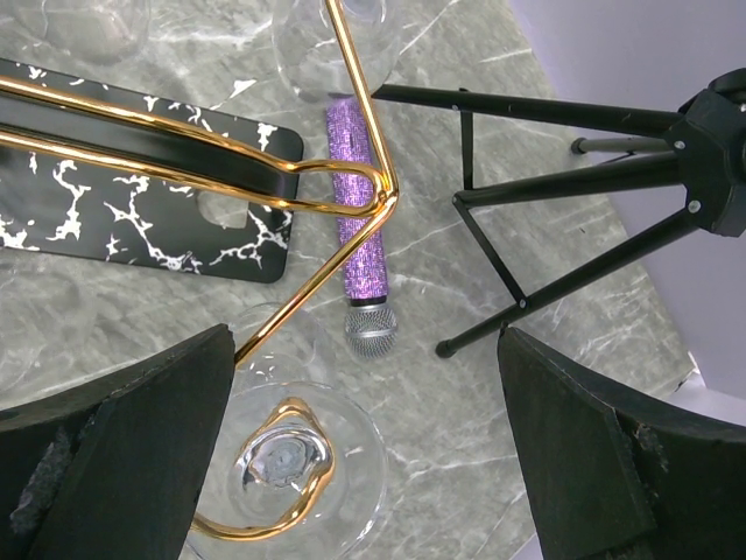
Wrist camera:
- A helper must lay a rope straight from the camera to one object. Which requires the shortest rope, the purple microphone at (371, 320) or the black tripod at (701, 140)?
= the black tripod
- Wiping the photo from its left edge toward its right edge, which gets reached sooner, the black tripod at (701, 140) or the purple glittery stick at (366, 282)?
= the purple glittery stick
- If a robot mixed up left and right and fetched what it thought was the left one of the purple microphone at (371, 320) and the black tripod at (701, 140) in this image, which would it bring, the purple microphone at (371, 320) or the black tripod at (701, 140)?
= the black tripod
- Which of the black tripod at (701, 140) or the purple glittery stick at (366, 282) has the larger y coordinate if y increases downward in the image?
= the purple glittery stick
